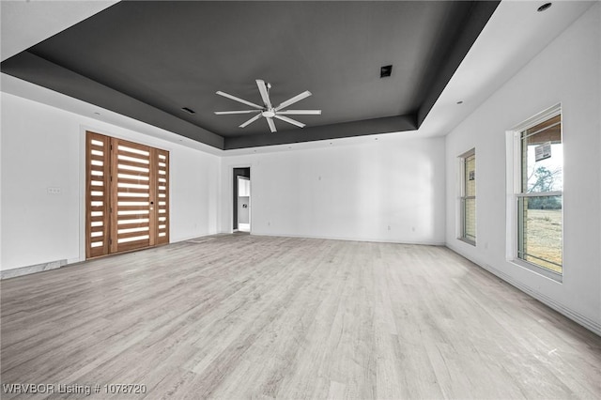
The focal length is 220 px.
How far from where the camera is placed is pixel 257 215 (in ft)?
24.2

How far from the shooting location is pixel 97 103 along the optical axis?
3609 mm

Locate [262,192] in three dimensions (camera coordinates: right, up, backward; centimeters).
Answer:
(-125, 23, -732)

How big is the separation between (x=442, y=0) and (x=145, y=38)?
3.14m

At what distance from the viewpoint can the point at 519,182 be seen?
2949mm

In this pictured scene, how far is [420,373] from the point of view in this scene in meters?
1.39

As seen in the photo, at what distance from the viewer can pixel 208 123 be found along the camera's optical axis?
218 inches

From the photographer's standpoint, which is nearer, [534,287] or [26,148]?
[534,287]

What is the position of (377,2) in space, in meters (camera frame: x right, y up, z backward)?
(0.73, 1.87, -2.11)

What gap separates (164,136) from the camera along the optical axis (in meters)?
5.34

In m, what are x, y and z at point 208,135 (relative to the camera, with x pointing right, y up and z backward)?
(-2.53, 1.78, -6.17)

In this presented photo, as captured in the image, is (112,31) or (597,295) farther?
(112,31)

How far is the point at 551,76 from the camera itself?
2203 mm

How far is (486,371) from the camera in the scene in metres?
1.40

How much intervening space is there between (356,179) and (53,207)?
6264 mm

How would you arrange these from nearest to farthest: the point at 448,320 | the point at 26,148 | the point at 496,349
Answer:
the point at 496,349, the point at 448,320, the point at 26,148

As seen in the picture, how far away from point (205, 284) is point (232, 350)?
153 centimetres

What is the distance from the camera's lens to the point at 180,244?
577 cm

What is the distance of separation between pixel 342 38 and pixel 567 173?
2.61 m

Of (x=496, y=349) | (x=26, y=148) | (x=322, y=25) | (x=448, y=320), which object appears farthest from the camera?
(x=26, y=148)

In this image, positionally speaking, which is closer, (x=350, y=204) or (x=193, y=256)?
(x=193, y=256)

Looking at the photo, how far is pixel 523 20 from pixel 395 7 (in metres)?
1.07

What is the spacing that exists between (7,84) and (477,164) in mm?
7034
